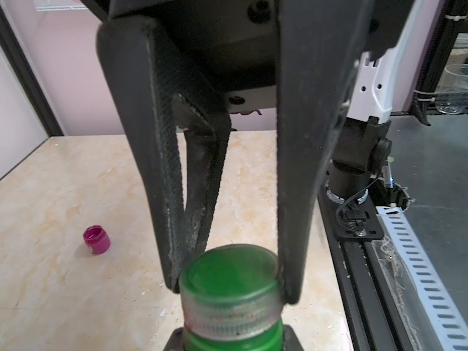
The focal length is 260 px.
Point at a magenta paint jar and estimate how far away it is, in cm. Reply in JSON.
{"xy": [96, 238], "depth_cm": 40.8}
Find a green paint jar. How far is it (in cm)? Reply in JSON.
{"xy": [231, 298], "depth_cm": 7.1}
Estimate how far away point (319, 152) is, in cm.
6.6
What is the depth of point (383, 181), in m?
0.475
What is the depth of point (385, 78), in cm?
32.5
